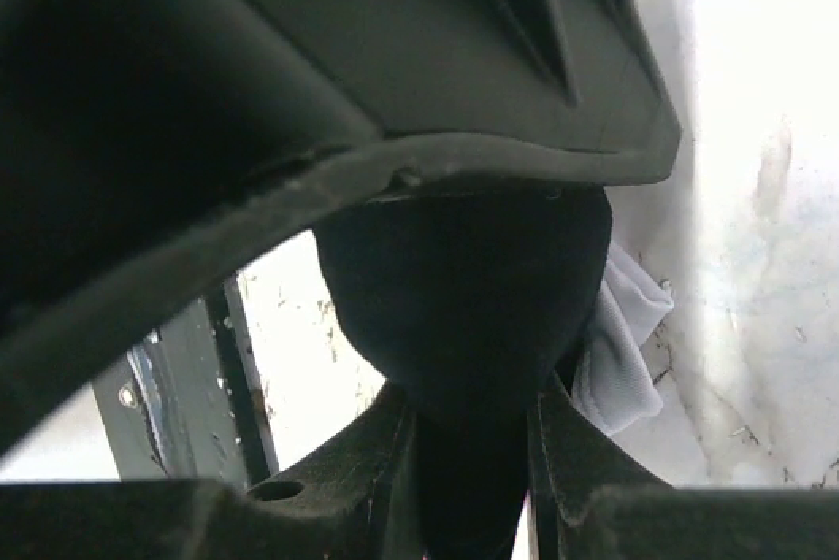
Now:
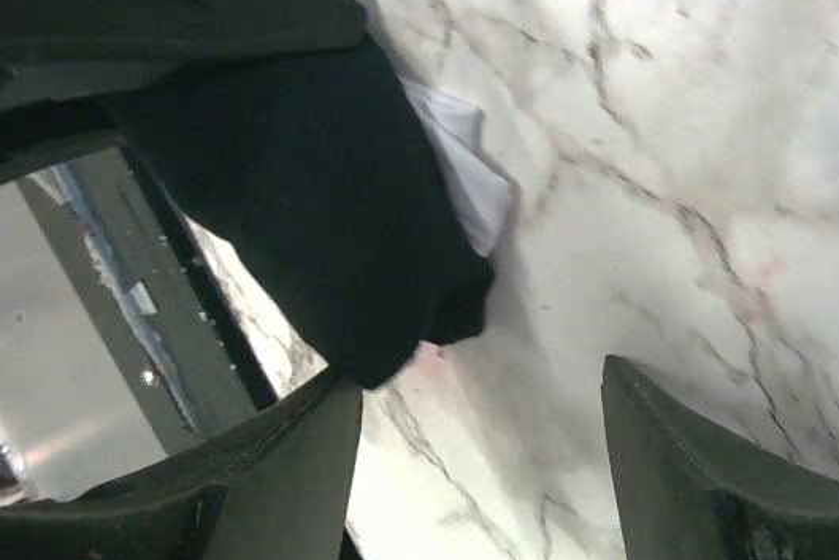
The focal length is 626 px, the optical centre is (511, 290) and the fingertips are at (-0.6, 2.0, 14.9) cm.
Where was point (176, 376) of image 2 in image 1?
[160, 408]
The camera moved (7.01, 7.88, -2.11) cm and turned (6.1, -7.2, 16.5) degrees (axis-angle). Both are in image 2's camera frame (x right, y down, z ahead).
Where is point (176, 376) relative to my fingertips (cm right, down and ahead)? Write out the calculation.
Same point in image 1: (160, 408)
Lens distortion: small
Without the rotation = (160, 408) rotated by (-6.1, 7.2, -16.5) degrees = (302, 552)
Disparity in y = 552 - 376 = 176 px
Pixels from centre = 552 - 290 = 262 px
Depth = (focal length * move down - pixels from centre * move ahead) / disparity = (626 * 7.88 - 262 * (-2.11)) / 176 = (4932.88 - (-552.82)) / 176 = 5485.7 / 176 = 31.2 cm
Right of the camera ~ -16.9 cm
Down from the camera ~ 4.3 cm
Offset = (right, down, depth) - fingertips = (-16.9, 4.3, 31.2) - (-0.6, 2.0, 14.9) = (-16.3, 2.3, 16.3) cm
Between the fingers? no
